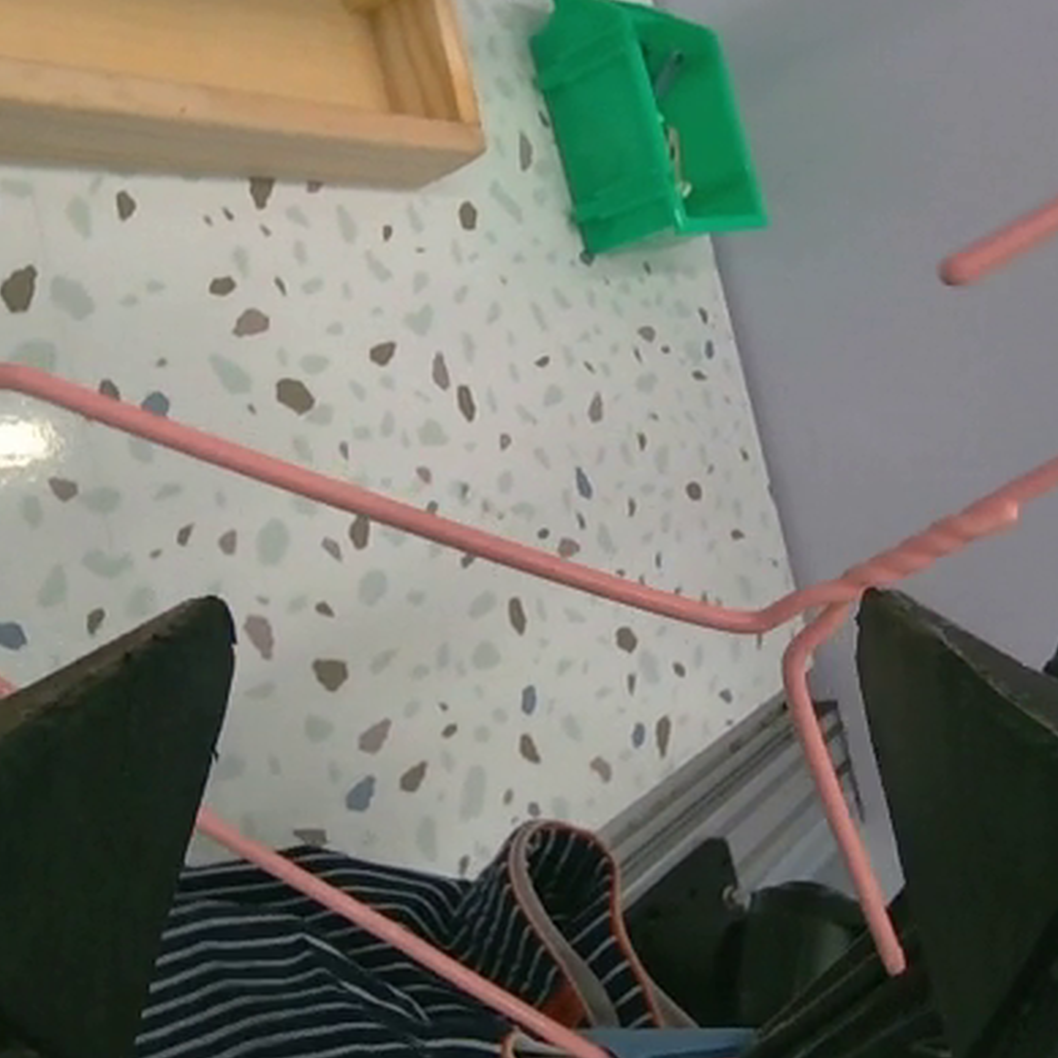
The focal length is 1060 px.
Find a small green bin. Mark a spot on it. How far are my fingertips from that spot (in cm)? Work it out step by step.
Where the fingertips would meet: pixel (546, 611), depth ≈ 14.8 cm
Small green bin: pixel (607, 53), depth ≈ 65.5 cm
Forward = object depth - fingertip depth = 65.5 - 14.8 = 50.7 cm
Right of the fingertips ≈ 1.0 cm
Down from the fingertips ≈ -26.1 cm
Total distance = √(forward² + right² + down²) = √(50.7² + 1.0² + (-26.1)²) = 57.0 cm
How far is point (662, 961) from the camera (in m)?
0.565
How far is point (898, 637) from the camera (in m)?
0.130
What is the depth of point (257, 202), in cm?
49.5
